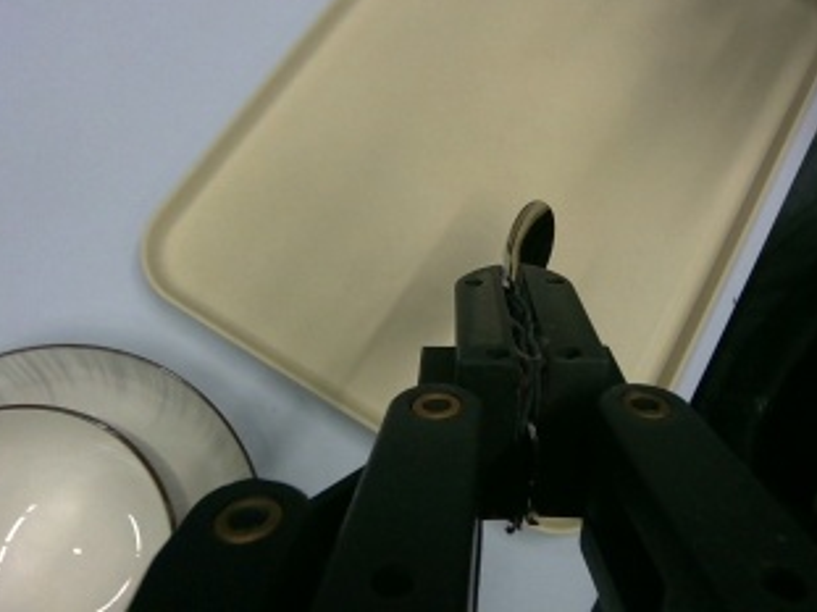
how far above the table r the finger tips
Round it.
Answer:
The tips are 18 centimeters up.
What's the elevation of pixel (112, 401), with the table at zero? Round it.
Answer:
It's 2 centimeters up.
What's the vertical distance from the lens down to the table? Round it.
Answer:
It's 29 centimeters up.
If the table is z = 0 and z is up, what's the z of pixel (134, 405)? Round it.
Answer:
It's 2 centimeters up.
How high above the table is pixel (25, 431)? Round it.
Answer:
Its height is 6 centimeters.
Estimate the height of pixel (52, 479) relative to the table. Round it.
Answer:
Its height is 5 centimeters.
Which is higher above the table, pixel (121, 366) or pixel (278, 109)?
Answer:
It's pixel (121, 366).
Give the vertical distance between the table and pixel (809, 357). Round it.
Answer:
Its height is 0 centimeters.
